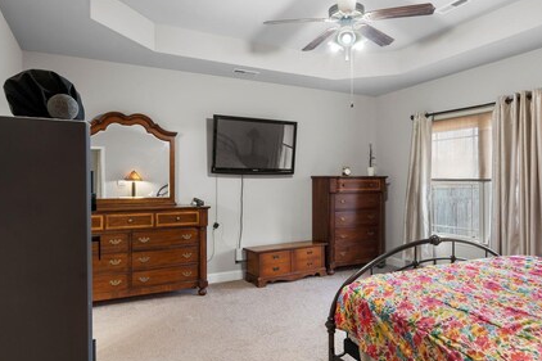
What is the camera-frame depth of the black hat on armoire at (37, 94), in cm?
160.0
